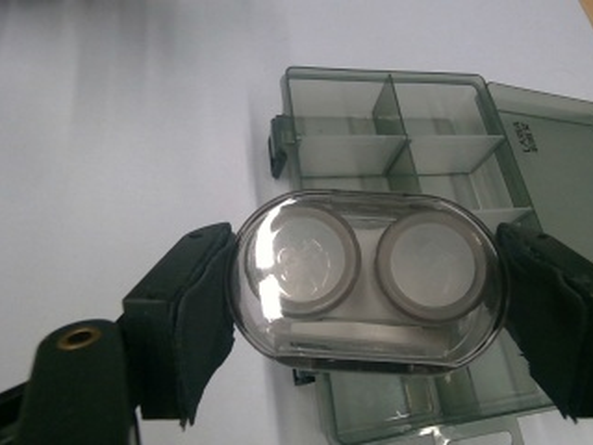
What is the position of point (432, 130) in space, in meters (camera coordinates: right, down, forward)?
(0.094, -0.063, 0.269)

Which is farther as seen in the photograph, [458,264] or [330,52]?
[330,52]

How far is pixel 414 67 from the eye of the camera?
0.305m

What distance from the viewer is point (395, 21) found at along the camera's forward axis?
0.324m

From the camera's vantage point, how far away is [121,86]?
0.858 feet

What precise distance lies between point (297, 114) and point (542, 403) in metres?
0.208

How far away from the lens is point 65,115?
0.813ft

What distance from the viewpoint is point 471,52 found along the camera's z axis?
12.64 inches

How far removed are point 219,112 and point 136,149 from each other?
5.6cm

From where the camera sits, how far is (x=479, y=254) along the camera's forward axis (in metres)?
0.075

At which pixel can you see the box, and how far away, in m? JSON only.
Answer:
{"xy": [373, 76], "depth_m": 0.240}

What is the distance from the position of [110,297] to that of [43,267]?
37mm

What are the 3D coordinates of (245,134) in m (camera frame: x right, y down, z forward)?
(-0.032, -0.056, 0.259)

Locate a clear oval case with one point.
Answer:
(369,267)

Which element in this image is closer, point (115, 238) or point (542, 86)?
point (115, 238)

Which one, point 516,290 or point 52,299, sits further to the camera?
point 52,299

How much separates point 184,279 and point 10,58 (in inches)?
10.53

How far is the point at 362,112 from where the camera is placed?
26.7 centimetres

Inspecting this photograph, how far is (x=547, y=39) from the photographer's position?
342mm
